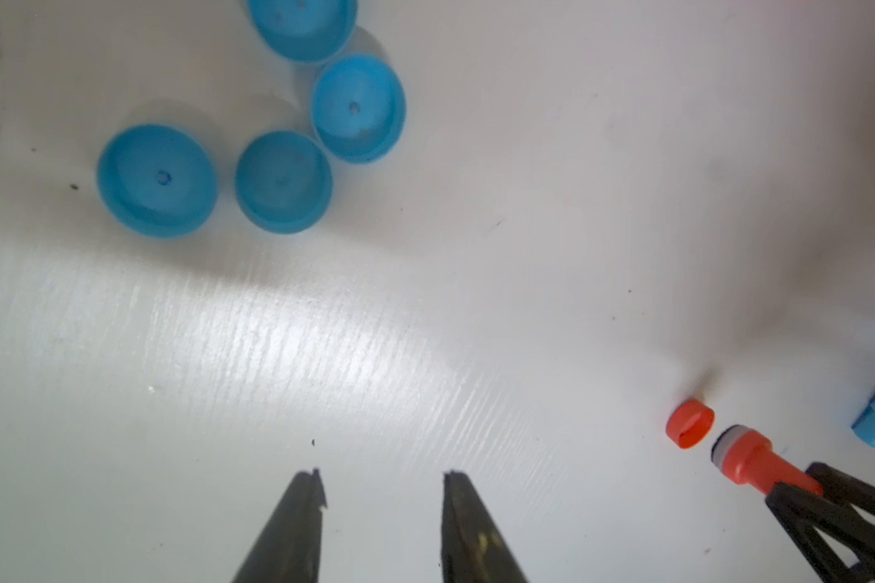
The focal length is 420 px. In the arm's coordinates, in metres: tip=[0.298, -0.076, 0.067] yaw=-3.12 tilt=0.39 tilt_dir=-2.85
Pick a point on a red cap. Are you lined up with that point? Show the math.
Red cap: pixel (688, 426)
Going straight down, the gripper lands at: (323, 358)
Gap right in the image ≈ 0.195 m
Gap up in the image ≈ -0.082 m
Image right, in the arm's axes = (cos(yaw), sin(yaw)) = (cos(-3.12), sin(-3.12)) = (-1.000, -0.022)
Image up, in the arm's axes = (-sin(yaw), cos(yaw)) = (0.022, -1.000)
Move = gap right × image right + gap up × image up = 0.195 × (-1.000, -0.022) + (-0.082) × (0.022, -1.000) = (-0.197, 0.078) m
Goal = tip + move = (0.298, -0.076) + (-0.197, 0.078) = (0.101, 0.002) m
Length of the move = √((-0.197)² + 0.078²) = 0.212 m
Lined up (within 0.02 m)? 0.212 ≥ 0.02, so no
